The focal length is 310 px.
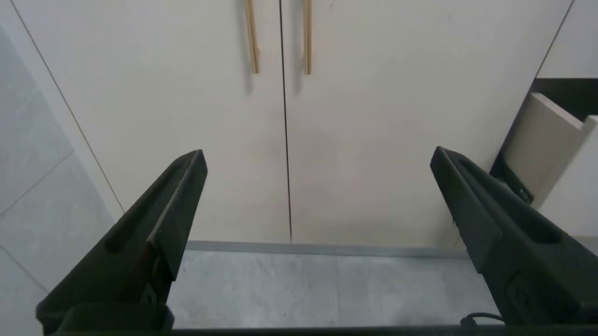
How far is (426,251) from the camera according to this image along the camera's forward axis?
843 millimetres

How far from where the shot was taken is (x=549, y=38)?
0.446 meters

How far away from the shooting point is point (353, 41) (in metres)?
0.462

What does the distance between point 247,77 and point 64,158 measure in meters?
0.405

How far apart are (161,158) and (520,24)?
0.655m

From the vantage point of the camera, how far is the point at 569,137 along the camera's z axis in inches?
16.26

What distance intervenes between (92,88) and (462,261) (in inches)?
37.88

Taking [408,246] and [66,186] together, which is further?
[408,246]

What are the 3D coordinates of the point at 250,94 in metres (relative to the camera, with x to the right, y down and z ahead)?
(-0.082, -0.133, 0.525)

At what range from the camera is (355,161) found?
60.4 cm

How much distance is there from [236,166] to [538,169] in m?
0.524

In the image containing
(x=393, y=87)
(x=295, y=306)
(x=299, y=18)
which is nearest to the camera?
(x=299, y=18)

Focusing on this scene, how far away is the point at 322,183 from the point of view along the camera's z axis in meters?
0.643

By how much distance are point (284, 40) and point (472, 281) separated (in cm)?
76.5

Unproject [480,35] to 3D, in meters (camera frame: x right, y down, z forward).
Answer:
(0.271, -0.202, 0.449)

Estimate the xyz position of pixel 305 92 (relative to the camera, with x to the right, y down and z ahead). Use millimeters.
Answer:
(11, -134, 518)

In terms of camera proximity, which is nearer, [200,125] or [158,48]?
[158,48]

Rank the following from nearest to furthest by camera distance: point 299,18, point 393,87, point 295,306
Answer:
point 299,18
point 393,87
point 295,306

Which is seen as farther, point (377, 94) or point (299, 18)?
point (377, 94)

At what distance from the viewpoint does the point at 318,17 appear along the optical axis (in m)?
0.443

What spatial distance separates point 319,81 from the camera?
50.5 cm

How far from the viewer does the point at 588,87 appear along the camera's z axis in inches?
19.26

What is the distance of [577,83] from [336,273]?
2.096 feet
